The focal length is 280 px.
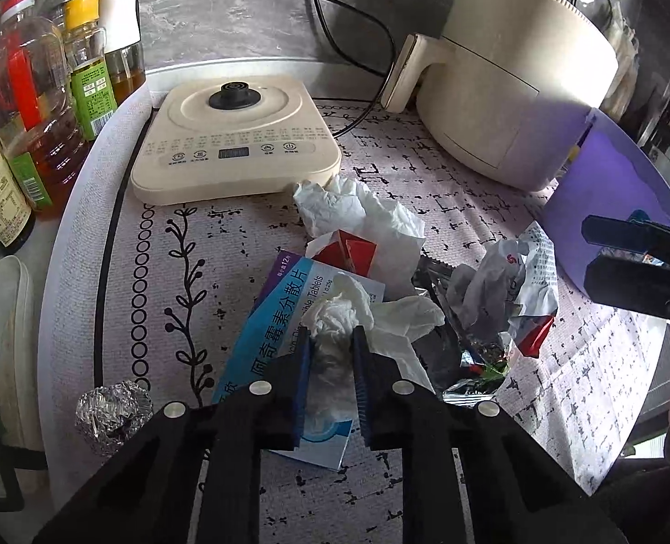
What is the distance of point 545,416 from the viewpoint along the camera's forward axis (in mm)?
147

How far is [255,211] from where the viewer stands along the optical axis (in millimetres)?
200

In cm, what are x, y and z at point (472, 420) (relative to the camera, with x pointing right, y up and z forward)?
(3.9, -4.2, 6.4)

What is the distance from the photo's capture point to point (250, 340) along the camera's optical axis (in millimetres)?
126

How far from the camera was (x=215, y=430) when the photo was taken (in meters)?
0.064

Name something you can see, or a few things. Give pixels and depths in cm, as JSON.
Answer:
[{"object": "blue medicine box", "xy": [275, 333], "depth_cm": 13.0}, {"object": "crumpled white tissue", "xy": [336, 319], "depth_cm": 11.9}]

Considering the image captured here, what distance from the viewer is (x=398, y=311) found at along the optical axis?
134 millimetres

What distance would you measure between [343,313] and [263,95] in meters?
0.260

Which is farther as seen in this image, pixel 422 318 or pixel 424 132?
pixel 424 132

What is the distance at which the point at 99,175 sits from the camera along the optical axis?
164 millimetres

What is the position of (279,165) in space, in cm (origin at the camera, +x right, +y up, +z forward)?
(-4.0, 7.7, 19.2)

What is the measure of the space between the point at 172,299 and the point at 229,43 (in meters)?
0.323

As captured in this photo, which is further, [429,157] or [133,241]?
[429,157]

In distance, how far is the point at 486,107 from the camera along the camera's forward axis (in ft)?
0.745

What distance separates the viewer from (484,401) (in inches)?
2.72

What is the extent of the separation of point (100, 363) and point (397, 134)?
0.366m

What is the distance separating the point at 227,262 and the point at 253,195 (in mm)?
65

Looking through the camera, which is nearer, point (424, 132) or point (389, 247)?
point (389, 247)
